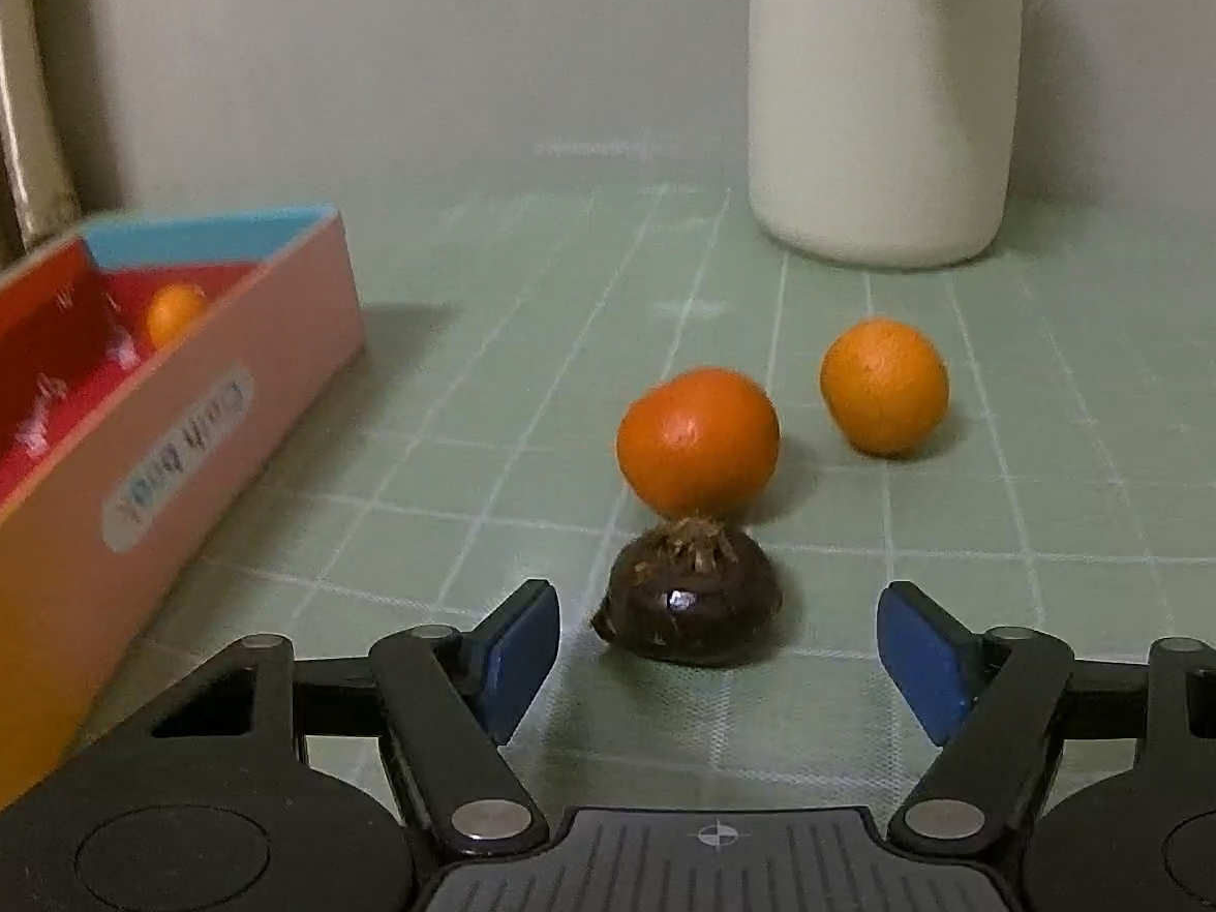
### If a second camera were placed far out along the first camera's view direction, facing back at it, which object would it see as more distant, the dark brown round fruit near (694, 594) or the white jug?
The dark brown round fruit

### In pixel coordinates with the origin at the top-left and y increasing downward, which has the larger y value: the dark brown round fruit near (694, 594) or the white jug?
The dark brown round fruit

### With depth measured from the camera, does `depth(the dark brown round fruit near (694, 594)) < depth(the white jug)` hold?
Yes

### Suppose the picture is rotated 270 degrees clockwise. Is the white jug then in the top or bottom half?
Top

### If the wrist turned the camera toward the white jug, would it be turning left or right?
Right

